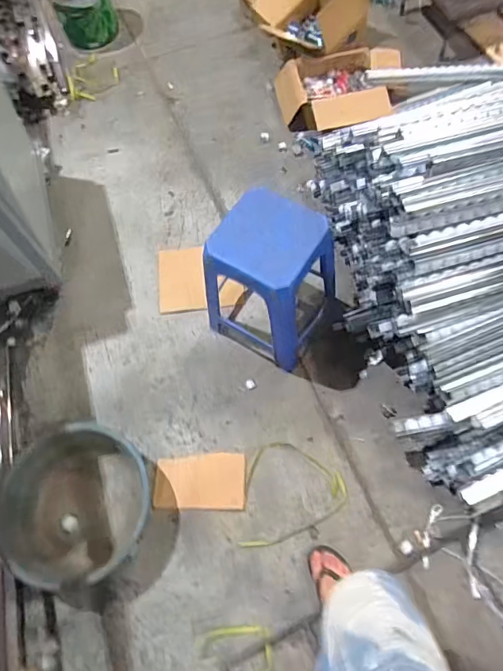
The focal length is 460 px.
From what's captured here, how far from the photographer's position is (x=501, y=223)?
1.17 m

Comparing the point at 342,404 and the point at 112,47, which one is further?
the point at 112,47

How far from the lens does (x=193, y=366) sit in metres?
1.47

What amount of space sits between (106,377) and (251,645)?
85.6cm

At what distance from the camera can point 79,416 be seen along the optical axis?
1.40 metres

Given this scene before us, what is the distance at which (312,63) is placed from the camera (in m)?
2.10

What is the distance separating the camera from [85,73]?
229.1cm

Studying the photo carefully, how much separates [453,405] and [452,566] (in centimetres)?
42.4

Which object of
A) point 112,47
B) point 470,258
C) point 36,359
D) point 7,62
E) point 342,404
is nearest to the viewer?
point 470,258

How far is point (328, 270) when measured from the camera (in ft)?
4.39

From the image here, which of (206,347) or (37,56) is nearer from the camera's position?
(206,347)

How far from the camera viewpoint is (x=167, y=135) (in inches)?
79.34

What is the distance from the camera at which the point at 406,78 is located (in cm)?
202.5

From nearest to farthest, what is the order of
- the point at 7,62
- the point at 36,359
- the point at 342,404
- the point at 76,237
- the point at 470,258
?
the point at 470,258 → the point at 342,404 → the point at 36,359 → the point at 76,237 → the point at 7,62

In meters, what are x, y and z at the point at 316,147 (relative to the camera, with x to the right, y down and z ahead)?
(0.264, -0.758, 1.839)

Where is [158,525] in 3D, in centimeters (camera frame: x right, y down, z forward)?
(-25.9, 52.7, 126.3)

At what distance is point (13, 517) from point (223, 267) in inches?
34.97

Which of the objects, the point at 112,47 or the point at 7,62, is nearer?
the point at 7,62

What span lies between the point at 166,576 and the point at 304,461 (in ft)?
1.58

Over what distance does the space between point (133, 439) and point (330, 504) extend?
23.78 inches

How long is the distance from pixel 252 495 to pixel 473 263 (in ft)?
2.83

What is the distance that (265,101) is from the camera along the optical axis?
2.07 meters

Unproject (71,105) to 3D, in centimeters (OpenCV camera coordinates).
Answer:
(-87.3, -111.1, 220.1)
